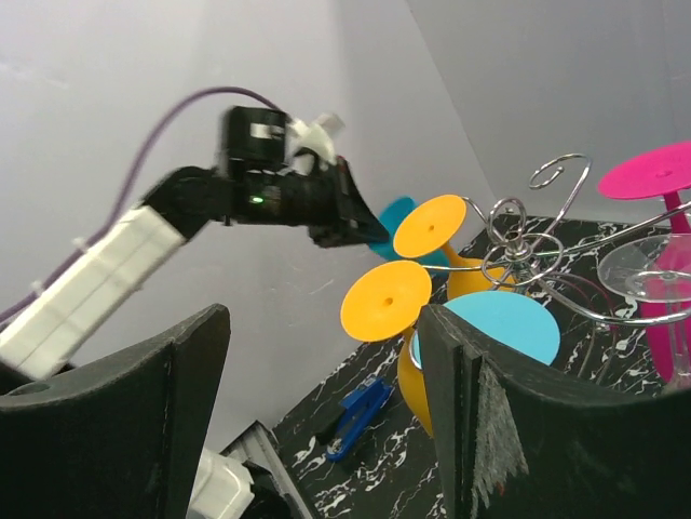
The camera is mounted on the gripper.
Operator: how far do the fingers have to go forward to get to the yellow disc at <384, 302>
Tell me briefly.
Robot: 10.0 centimeters from the fingertips.
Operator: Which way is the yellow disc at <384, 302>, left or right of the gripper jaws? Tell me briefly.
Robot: Right, no doubt.
